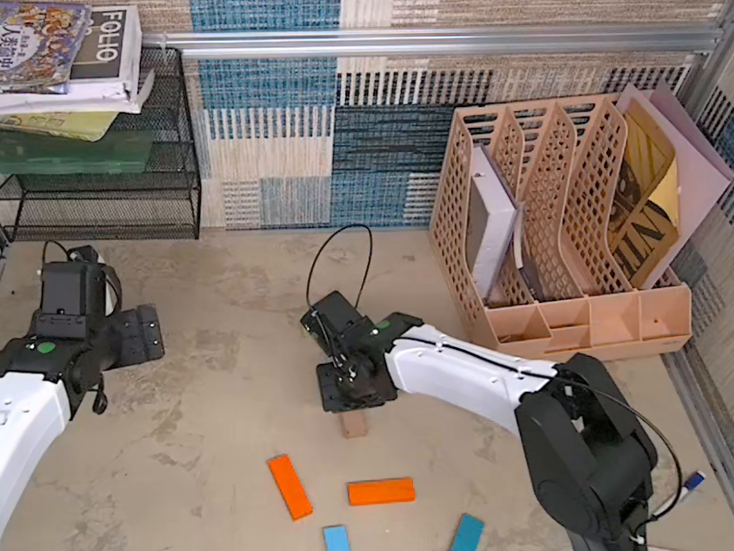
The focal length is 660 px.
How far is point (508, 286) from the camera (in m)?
1.101
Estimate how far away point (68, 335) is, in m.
0.648
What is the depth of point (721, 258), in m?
1.012
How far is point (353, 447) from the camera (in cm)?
94.9
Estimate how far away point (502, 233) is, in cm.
99.4
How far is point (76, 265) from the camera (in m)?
0.649
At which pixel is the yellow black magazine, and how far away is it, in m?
(646, 238), 1.003 m
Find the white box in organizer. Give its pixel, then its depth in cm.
(490, 212), 96.3 cm
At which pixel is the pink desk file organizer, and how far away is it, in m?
(533, 261), 1.150 m
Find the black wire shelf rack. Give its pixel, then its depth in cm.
(35, 206), 121.1 cm
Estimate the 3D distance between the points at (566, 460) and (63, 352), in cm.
44.1
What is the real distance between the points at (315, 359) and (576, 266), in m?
0.505
